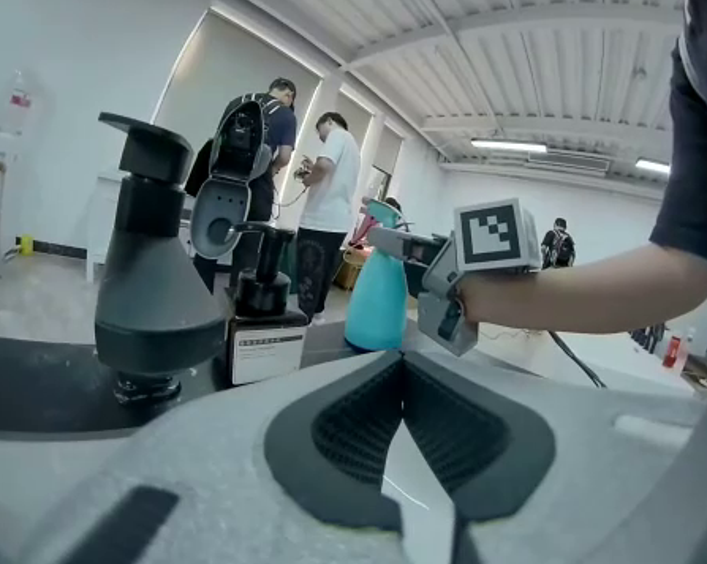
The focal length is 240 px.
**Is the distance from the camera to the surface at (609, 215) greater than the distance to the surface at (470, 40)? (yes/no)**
Yes

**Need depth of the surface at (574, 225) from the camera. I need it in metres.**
It's roughly 2.97 metres from the lens.

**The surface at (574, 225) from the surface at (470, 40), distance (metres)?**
It comes to 3.52 metres.

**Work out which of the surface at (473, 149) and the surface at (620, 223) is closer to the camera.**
Looks like the surface at (620, 223).

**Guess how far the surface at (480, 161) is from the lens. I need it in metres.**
Close to 4.02 metres.

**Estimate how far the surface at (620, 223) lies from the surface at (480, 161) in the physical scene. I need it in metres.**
About 2.99 metres apart.

